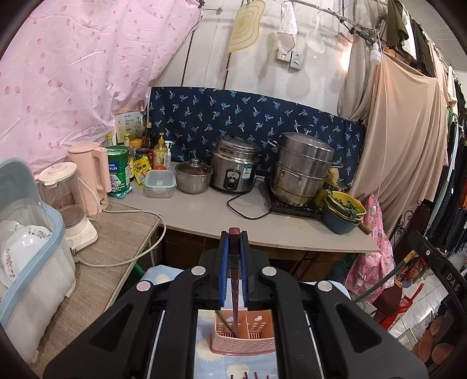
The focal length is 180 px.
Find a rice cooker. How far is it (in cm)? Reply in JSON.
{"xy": [235, 157], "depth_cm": 84.4}
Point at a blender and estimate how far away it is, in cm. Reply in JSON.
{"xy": [85, 234], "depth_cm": 39.4}
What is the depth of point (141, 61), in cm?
67.7
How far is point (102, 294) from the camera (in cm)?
28.7
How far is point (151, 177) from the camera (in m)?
0.789
